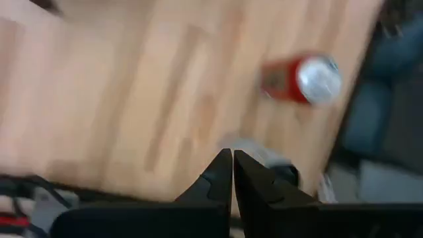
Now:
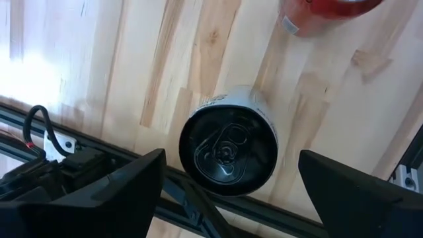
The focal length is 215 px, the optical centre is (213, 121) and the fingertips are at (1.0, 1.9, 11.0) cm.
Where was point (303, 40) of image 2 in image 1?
[266, 101]
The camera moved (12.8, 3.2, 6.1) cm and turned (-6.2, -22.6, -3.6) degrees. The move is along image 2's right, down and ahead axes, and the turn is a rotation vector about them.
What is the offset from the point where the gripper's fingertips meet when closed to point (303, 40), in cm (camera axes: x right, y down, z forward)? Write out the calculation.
Match in image 1: (266, 101)
Lens distortion: small
Corrected for the turn = (266, 101) rotated by (6.2, 22.6, 3.6) degrees = (376, 77)
Shift in x = 376 - 303 = 73 px
Pixels from centre = 376 - 213 = 163 px
Depth = (focal length * move right - pixels from centre * move ahead) / shift = (215 * 12.8 - 163 * 6.1) / 73 = (2752 - 994.3) / 73 = 1757.7 / 73 = 24.1 cm
Right of the camera = (x - centre x) * depth / focal length = (303 - 213) * 24.1 / 215 = 10.1 cm
Down from the camera = (y - centre y) * depth / focal length = (40 - 121) * 24.1 / 215 = -9.1 cm
From the fingertips = (right, down, depth) - fingertips = (10.1, -9.1, 24.1) - (1.0, 1.9, 11.0) = (9.1, -11.0, 13.1) cm
Between the fingers? no
